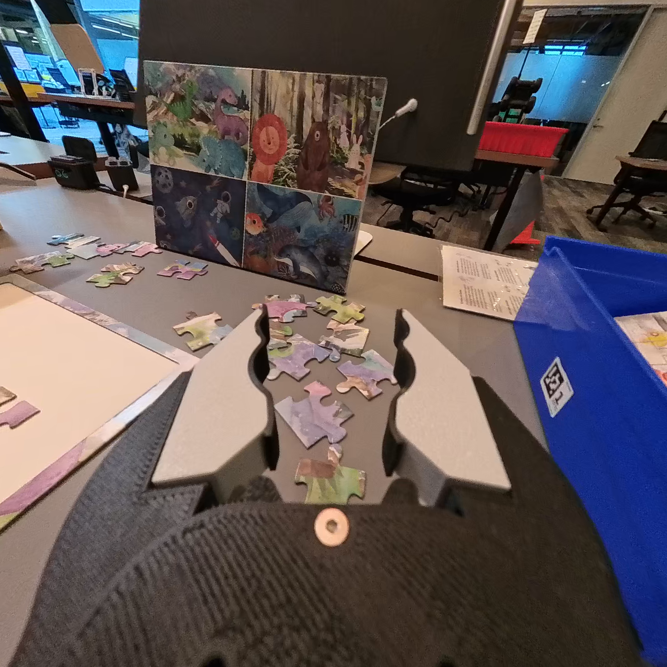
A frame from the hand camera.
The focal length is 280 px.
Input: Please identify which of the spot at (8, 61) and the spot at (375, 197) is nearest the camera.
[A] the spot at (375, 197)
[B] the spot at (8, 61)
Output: [B] the spot at (8, 61)
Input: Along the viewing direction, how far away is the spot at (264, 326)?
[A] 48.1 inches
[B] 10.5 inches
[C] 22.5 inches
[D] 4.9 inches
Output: [D] 4.9 inches
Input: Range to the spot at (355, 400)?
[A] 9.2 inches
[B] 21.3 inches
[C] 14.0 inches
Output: [A] 9.2 inches
